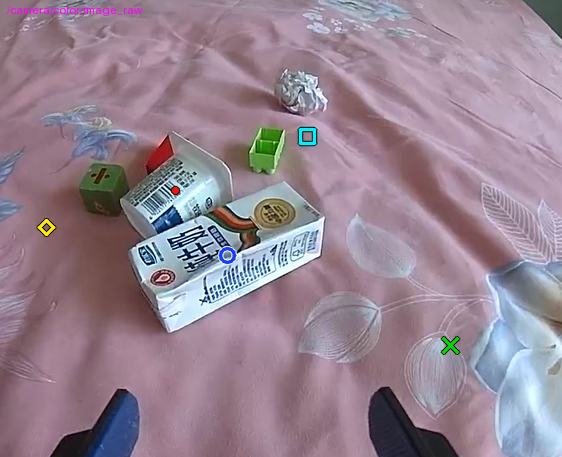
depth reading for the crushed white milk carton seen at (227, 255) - 23.7cm
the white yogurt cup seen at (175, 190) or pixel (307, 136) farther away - Pixel (307, 136)
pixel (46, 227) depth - 28.5cm
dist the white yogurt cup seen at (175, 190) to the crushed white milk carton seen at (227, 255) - 6.0cm
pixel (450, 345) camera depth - 23.5cm
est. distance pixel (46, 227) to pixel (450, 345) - 31.5cm
